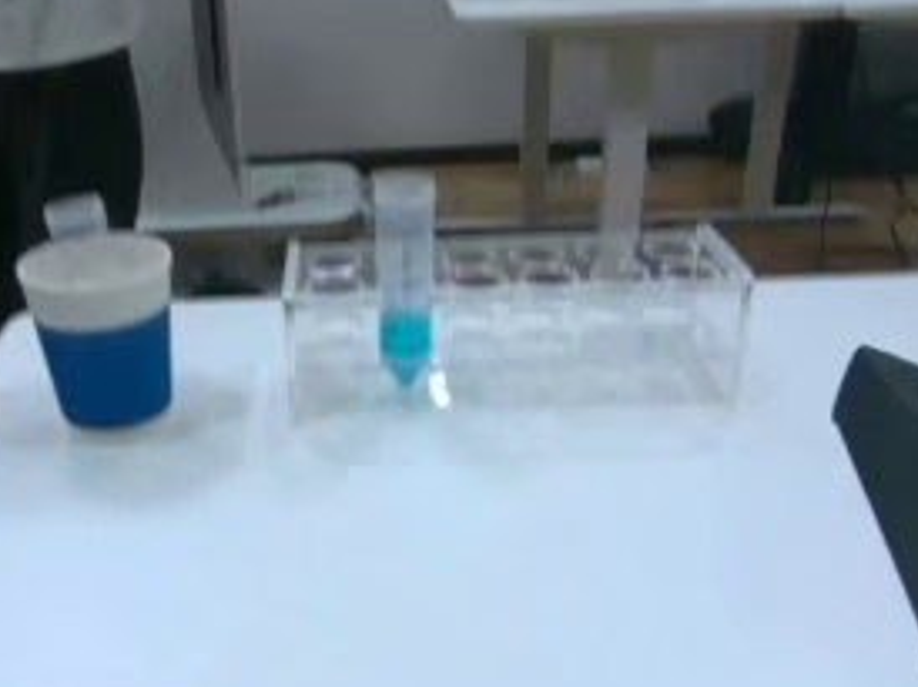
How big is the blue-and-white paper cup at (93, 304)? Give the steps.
Real size ≈ 10.0 cm
Edge pixels: (93, 236), (93, 427)
Size in the image = 427 − 236 = 191 px
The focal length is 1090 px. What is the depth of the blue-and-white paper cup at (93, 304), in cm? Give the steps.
Depth = focal length × real size / size in the image = 1090 × 10.0 / 191 = 57.1 cm
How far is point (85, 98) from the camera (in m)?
1.592
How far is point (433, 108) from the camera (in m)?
3.535
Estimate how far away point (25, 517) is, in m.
0.506
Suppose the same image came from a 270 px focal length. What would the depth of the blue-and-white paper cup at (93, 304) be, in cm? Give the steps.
Depth = focal length × real size / size in the image = 270 × 10.0 / 191 = 14.1 cm
